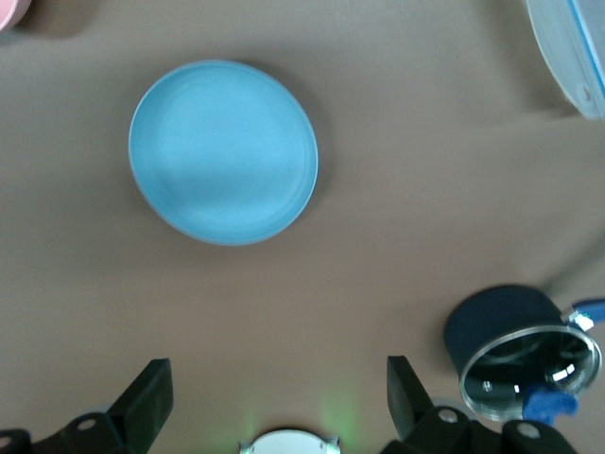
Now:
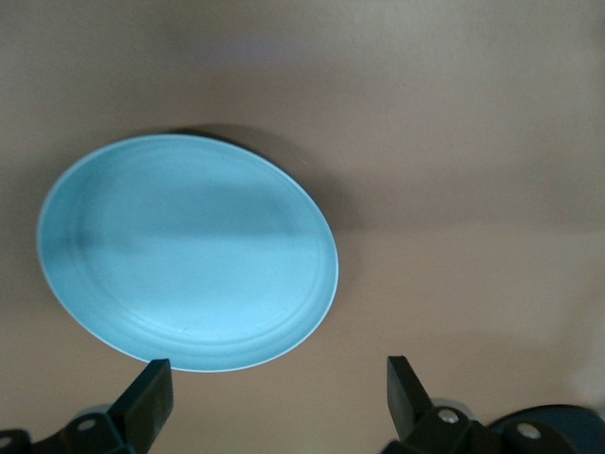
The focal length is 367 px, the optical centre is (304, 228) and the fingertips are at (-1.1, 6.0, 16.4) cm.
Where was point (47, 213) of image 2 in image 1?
[136, 125]
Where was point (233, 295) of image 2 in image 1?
[250, 190]
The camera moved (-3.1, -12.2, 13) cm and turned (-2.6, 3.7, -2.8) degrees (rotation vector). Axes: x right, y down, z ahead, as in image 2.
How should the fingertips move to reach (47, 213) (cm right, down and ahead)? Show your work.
In image 1: (136, 125)
Lens distortion: small
Without the rotation = (136, 125) rotated by (2.6, -3.7, 2.8) degrees = (110, 94)
Shift in y = 94 - 213 = -119 px
Pixels from centre = 94 - 228 = -134 px
Depth = (focal length × move down - pixels from centre × move ahead) / shift = (367 × (-12.2) - (-134) × 13) / (-119) = (-4477.4 - (-1742)) / (-119) = -2735.4 / (-119) = 23.0 cm
Right of the camera ≈ -16.3 cm
Down from the camera ≈ -1.0 cm
Offset = (right, down, depth) - fingertips = (-16.3, -1.0, 23.0) - (-1.1, 6.0, 16.4) = (-15.2, -7.0, 6.6) cm
Between the fingers? no
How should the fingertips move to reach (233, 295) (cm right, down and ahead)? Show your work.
In image 1: (250, 190)
Lens distortion: small
Without the rotation = (250, 190) rotated by (2.6, -3.7, 2.8) degrees = (228, 169)
Shift in y = 169 - 295 = -126 px
Pixels from centre = 169 - 228 = -59 px
Depth = (focal length × move down - pixels from centre × move ahead) / shift = (367 × (-12.2) - (-59) × 13) / (-126) = (-4477.4 - (-767)) / (-126) = -3710.4 / (-126) = 29.4 cm
Right of the camera = (x - centre x) × depth / focal length = (233 - 304) × 29.4 / 367 = -5.7 cm
Down from the camera = (y - centre y) × depth / focal length = (295 - 228) × 29.4 / 367 = 5.4 cm
Offset = (right, down, depth) - fingertips = (-5.7, 5.4, 29.4) - (-1.1, 6.0, 16.4) = (-4.6, -0.6, 13.0) cm
Between the fingers? no
